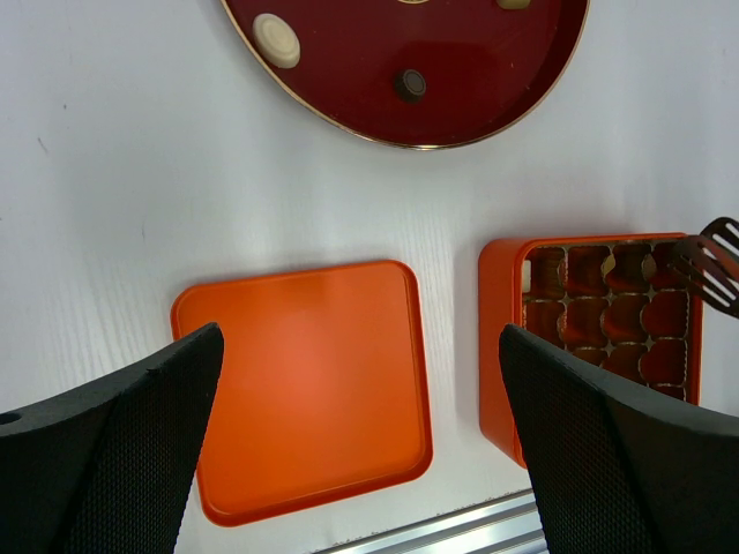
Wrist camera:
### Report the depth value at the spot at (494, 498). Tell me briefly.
About 0.413 meters from the camera.

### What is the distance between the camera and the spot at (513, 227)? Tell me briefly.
The depth is 0.392 meters.

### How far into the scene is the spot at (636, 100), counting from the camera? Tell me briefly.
Around 0.416 meters.

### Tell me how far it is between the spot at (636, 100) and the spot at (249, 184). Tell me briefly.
Close to 0.359 meters.

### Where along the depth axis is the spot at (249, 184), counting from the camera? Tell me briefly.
Around 0.328 meters.

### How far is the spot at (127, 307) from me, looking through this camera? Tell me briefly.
Its depth is about 0.313 meters.

